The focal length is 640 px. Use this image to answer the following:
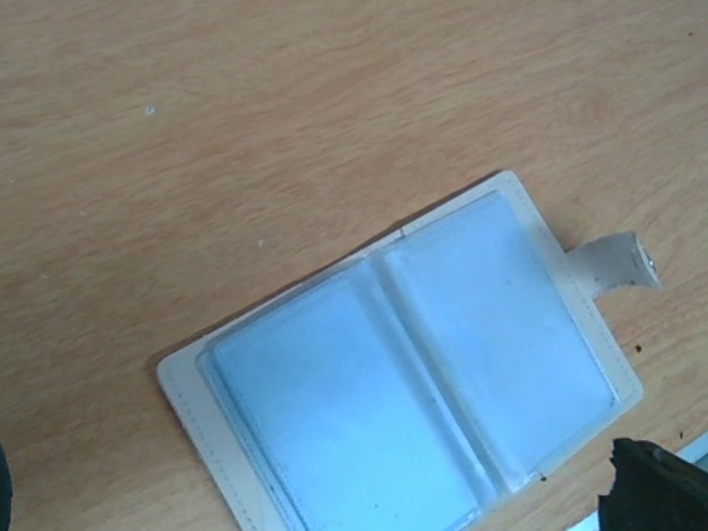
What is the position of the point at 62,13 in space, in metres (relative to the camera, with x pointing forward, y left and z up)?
(0.213, 0.102, 0.089)

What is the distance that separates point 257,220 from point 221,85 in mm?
52

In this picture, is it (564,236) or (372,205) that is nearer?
(372,205)

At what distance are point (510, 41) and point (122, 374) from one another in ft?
0.681

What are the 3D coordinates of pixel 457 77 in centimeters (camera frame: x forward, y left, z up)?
(26.3, -4.2, 7.7)

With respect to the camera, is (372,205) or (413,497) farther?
(372,205)

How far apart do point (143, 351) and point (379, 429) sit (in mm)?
82

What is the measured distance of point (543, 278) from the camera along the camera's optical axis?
0.826 feet

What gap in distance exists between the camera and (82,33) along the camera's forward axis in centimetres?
21.4

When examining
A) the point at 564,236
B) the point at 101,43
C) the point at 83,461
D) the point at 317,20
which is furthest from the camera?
the point at 564,236

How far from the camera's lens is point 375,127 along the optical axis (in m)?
0.246

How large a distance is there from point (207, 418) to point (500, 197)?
0.454 ft

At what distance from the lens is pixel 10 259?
19.3cm

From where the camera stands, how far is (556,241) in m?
0.259

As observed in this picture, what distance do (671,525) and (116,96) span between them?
0.201 metres

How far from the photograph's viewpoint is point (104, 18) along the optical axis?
0.218 meters

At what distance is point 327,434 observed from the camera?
0.210 m

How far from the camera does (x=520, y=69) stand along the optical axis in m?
0.275

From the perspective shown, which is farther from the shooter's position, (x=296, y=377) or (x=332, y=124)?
(x=332, y=124)

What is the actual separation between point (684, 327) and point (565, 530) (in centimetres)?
10.1

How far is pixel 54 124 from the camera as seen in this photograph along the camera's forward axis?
0.205 metres

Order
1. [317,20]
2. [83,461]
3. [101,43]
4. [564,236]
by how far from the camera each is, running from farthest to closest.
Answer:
[564,236]
[317,20]
[101,43]
[83,461]

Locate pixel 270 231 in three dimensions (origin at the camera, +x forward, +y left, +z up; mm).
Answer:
(224, 30, 12)
